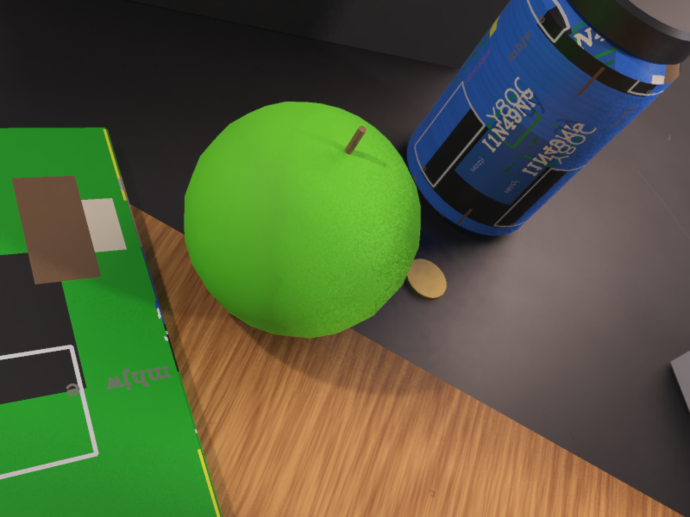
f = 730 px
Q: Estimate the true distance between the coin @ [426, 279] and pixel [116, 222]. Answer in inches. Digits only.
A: 5.0
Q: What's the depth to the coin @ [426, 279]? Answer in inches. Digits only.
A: 12.1
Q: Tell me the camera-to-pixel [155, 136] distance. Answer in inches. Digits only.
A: 11.4
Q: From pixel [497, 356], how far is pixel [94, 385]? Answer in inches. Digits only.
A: 6.4
